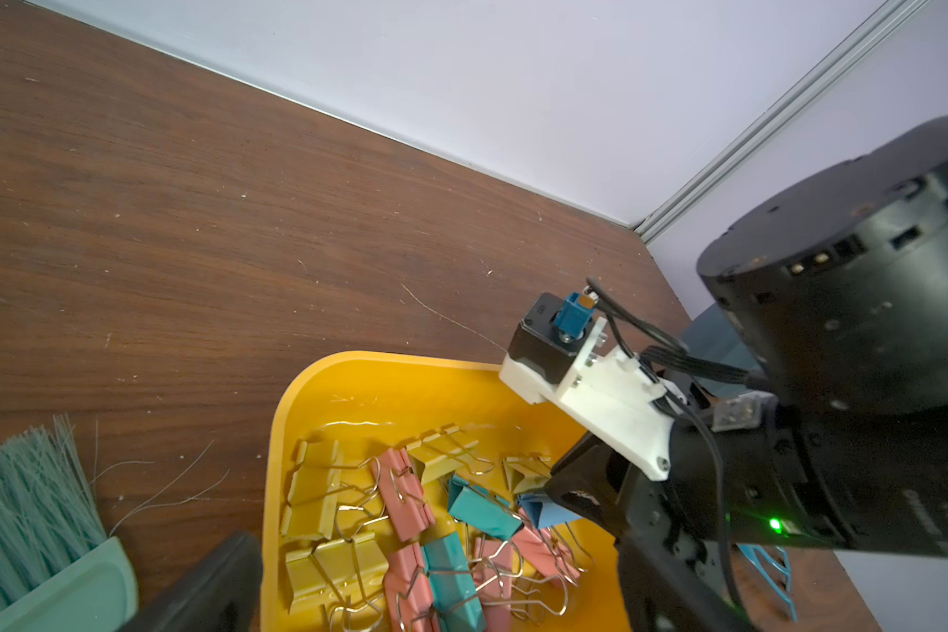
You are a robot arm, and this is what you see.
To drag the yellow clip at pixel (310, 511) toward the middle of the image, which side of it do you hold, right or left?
right

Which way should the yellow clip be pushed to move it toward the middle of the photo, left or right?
right

